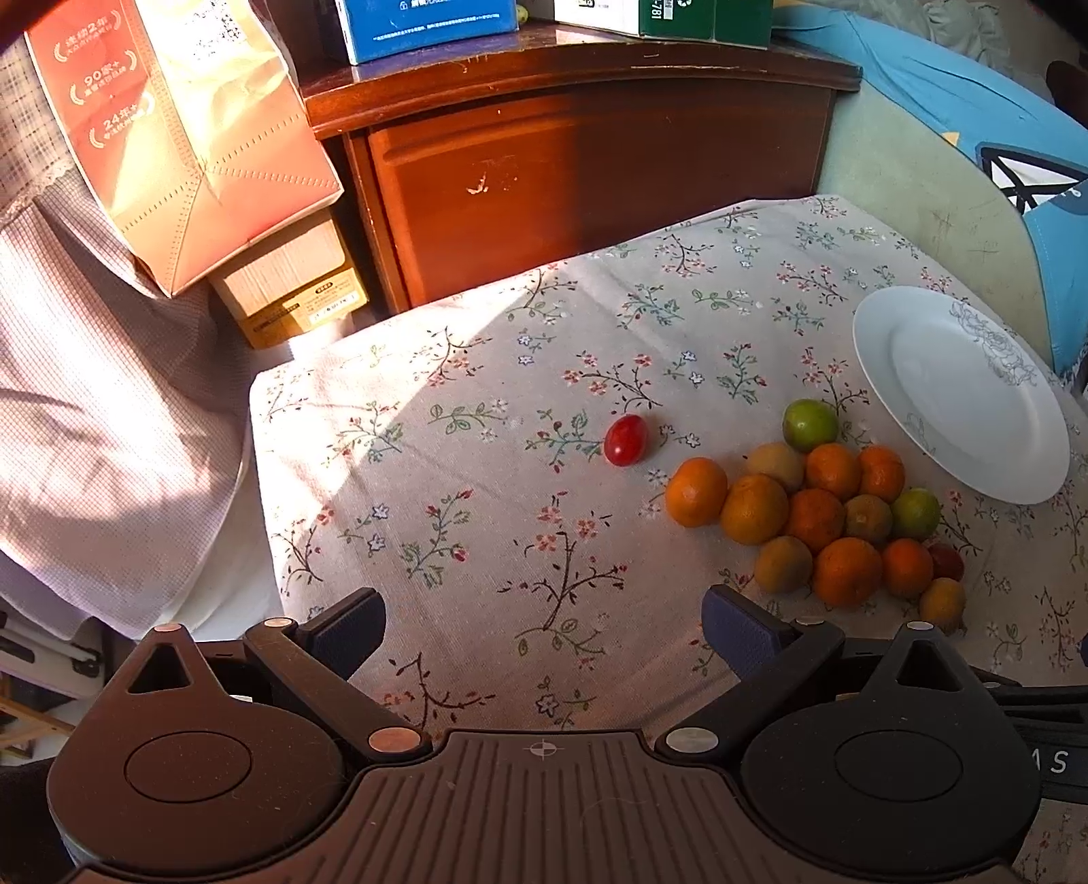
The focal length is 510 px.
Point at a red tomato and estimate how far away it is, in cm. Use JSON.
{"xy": [629, 437], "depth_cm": 24.9}
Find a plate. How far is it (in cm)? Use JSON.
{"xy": [965, 391], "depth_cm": 26.8}
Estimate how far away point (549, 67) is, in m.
0.24
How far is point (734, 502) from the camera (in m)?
0.21
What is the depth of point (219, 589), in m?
0.48
